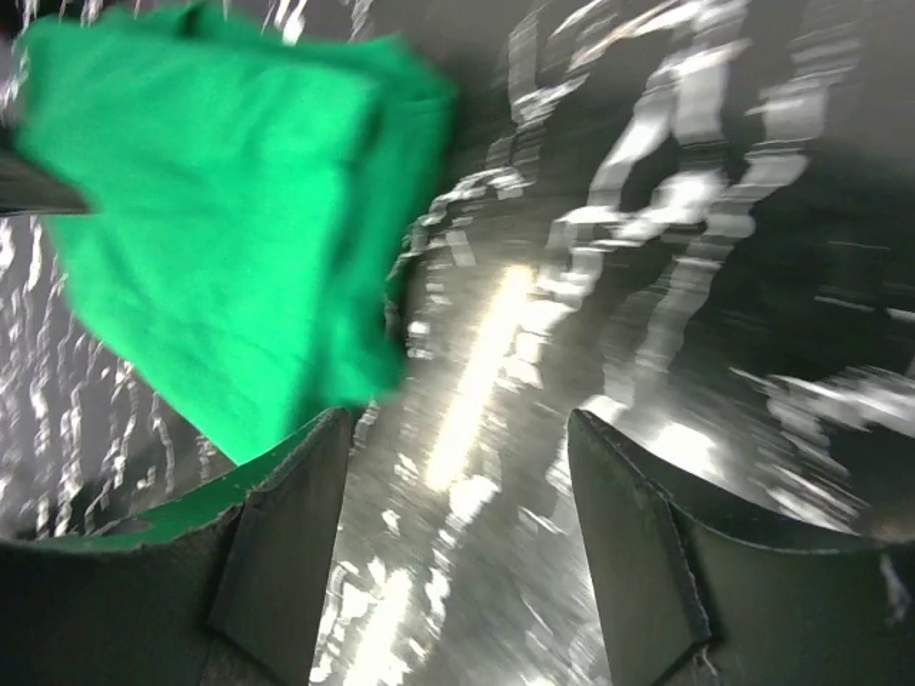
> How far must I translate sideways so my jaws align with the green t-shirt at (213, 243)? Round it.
Something like 13 centimetres left.
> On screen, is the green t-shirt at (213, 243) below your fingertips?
No.
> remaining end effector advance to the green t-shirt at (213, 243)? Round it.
Approx. 15 centimetres.
